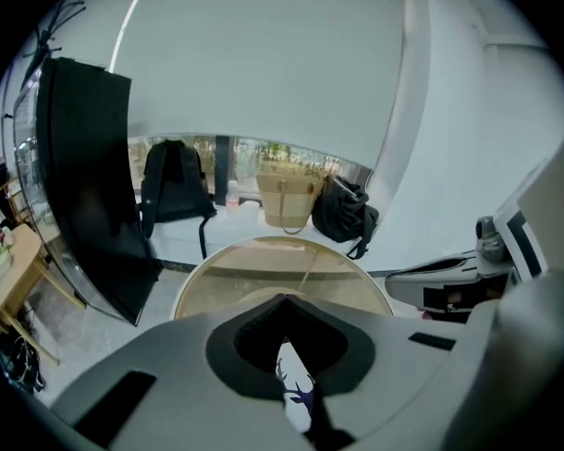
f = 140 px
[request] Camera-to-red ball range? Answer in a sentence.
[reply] I can't answer that: there isn't a red ball in the photo.
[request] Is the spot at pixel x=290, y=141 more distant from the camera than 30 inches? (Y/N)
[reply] N
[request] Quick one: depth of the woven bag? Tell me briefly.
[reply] Roughly 25.2 inches.
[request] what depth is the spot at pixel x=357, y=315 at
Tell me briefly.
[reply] Estimated at 2.6 inches.
